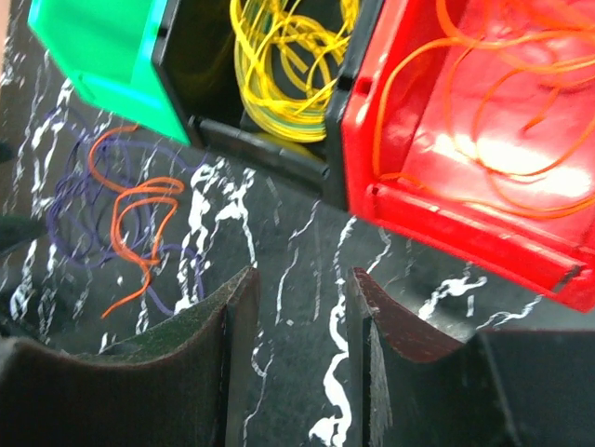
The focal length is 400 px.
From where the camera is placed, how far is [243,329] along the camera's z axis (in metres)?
0.114

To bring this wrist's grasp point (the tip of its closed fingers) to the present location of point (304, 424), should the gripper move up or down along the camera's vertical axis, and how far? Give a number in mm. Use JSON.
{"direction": "down", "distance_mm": 114}

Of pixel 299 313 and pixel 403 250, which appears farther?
pixel 299 313

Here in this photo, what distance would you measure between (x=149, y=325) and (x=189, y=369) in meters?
0.292

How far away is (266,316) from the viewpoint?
281mm

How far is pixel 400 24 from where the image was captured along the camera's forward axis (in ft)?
0.515

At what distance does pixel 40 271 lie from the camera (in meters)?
0.408

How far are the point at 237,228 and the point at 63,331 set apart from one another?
225mm

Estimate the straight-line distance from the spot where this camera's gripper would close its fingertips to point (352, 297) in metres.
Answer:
0.034

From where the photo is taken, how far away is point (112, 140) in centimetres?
35.8

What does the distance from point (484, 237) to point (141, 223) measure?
0.882 ft

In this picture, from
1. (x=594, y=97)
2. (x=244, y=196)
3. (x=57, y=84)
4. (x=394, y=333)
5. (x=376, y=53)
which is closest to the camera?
(x=394, y=333)

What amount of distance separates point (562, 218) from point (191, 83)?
8.49 inches

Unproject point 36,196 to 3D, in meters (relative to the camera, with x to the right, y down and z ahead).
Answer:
(-0.257, -0.027, 0.412)

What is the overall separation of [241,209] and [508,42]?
193mm

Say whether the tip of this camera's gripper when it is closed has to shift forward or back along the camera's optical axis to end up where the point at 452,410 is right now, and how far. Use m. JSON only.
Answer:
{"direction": "back", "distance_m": 0.107}

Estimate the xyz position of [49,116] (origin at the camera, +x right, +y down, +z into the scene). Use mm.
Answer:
(-238, -102, 401)

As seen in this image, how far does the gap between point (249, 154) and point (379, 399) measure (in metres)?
0.192

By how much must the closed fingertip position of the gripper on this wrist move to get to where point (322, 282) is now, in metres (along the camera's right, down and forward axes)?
(0.015, 0.019, 0.111)

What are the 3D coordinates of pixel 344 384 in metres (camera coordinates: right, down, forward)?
(0.030, 0.102, 0.252)

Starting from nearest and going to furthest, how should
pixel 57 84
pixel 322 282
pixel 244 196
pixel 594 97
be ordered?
1. pixel 594 97
2. pixel 322 282
3. pixel 244 196
4. pixel 57 84

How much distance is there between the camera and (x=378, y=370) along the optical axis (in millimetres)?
70

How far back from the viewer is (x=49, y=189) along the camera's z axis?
401 millimetres

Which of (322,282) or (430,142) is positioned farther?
(322,282)

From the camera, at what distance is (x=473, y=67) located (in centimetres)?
21.3

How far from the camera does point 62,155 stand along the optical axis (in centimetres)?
39.1

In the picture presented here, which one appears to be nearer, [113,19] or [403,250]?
[403,250]
